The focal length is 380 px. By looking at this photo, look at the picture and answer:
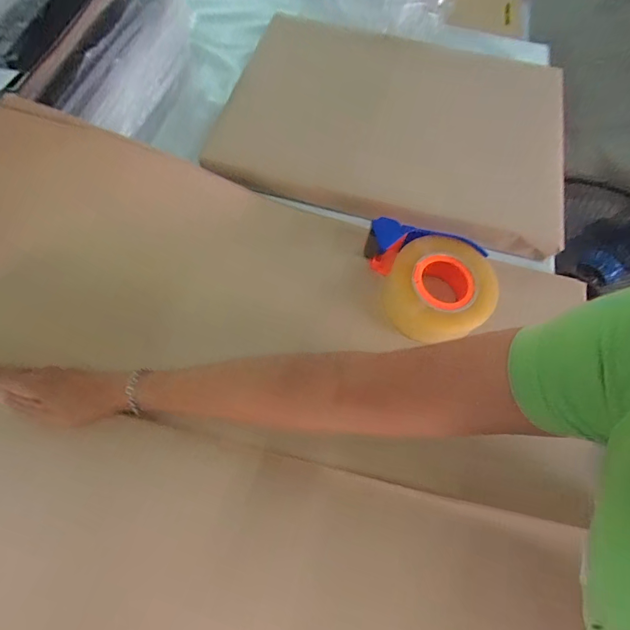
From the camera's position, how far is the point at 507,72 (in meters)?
0.638

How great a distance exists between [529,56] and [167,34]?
69.0 centimetres

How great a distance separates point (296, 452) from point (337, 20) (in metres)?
0.847

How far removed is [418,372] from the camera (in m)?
0.297

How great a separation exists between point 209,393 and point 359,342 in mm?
217

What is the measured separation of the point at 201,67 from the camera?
63.6 centimetres

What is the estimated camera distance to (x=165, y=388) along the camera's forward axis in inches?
14.25

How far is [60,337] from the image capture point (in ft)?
1.485

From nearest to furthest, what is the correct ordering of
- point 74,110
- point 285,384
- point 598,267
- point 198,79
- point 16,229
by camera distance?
point 285,384 → point 16,229 → point 74,110 → point 198,79 → point 598,267

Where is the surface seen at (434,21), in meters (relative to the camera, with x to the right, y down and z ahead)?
(0.216, -0.531, 0.696)

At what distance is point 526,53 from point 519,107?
0.433 ft

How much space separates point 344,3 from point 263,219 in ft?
1.720

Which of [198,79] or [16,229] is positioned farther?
[198,79]

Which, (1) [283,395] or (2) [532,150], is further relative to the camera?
(2) [532,150]

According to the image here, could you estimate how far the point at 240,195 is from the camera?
1.695ft

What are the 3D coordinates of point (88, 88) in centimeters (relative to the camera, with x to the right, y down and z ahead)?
(-28.0, -28.0, 47.5)

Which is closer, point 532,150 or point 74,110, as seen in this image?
point 74,110

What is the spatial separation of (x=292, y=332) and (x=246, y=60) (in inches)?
20.34

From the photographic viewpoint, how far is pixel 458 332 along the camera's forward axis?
0.450 meters

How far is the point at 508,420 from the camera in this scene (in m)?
0.265

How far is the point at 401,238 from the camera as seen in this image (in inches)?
18.98

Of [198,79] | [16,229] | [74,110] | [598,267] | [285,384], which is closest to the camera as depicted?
[285,384]

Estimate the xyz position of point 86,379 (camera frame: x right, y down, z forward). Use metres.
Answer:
(-0.236, 0.067, 0.398)
